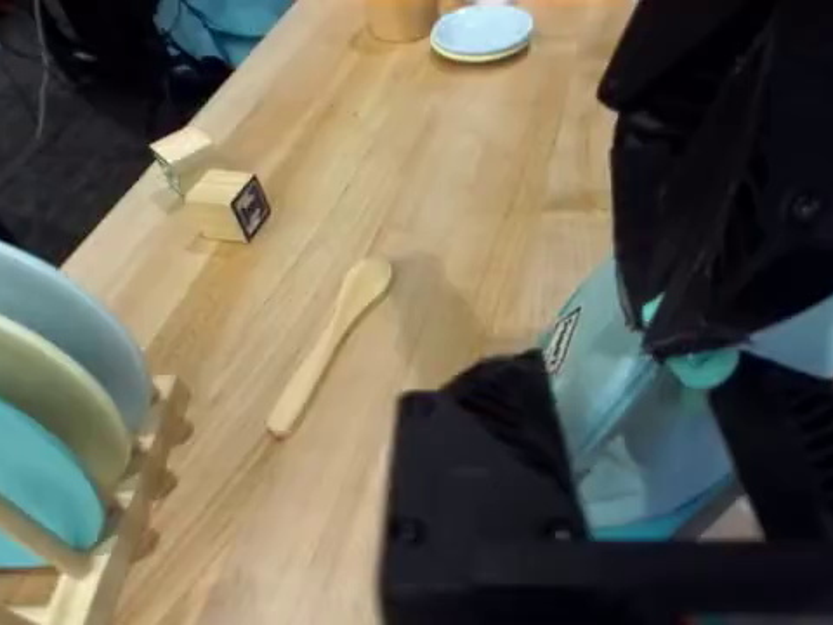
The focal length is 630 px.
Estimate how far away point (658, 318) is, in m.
0.160
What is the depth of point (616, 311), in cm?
20.7
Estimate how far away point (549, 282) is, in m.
0.329
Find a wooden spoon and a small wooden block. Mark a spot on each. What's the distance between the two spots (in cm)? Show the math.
Wooden spoon: pixel (368, 278), depth: about 33.5 cm
Small wooden block: pixel (226, 200), depth: about 34.9 cm
Offset across the image: about 9.2 cm
Depth offset = 34.9 - 33.5 = 1.4 cm
Straight-line distance = sqrt(offset across the image^2 + depth offset^2) = sqrt(9.2^2 + 1.4^2) = 9.3 cm
